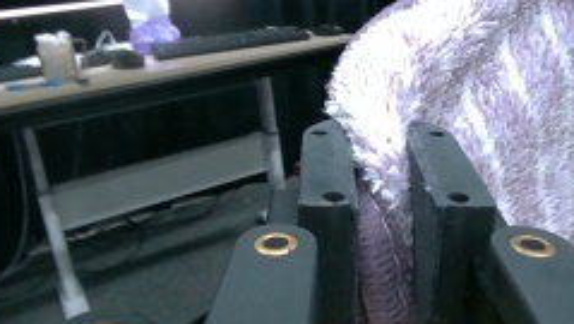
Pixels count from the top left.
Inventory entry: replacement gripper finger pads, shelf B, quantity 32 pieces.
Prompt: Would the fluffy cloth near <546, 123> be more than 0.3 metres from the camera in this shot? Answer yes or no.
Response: no

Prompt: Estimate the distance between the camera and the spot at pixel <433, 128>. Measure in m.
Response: The depth is 0.10 metres.

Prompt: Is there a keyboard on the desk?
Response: Yes, there is a dark keyboard on the desk.

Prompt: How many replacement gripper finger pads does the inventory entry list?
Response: The entry lists 32 pieces.

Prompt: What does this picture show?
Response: A dark two-fingered gripper is in front of a fluffy pale purple and white fabric, with a desk holding a keyboard and other items in the background.

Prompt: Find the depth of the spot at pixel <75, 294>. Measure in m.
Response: 1.62 metres.

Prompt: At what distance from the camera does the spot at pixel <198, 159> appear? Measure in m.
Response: Looks like 1.81 metres.

